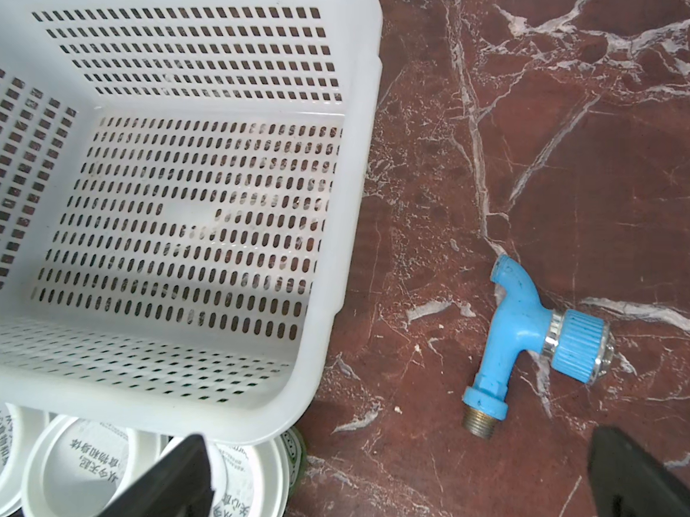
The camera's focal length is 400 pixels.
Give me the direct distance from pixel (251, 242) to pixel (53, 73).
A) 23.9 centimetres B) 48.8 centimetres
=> A) 23.9 centimetres
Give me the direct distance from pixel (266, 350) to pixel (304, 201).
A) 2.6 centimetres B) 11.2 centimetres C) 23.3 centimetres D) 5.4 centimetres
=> B) 11.2 centimetres
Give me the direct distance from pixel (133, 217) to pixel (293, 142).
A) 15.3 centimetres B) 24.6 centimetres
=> A) 15.3 centimetres
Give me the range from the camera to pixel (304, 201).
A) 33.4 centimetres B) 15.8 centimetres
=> A) 33.4 centimetres
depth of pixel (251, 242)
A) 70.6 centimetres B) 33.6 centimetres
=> B) 33.6 centimetres
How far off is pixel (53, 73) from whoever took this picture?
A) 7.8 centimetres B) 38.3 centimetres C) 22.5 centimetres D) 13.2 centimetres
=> B) 38.3 centimetres
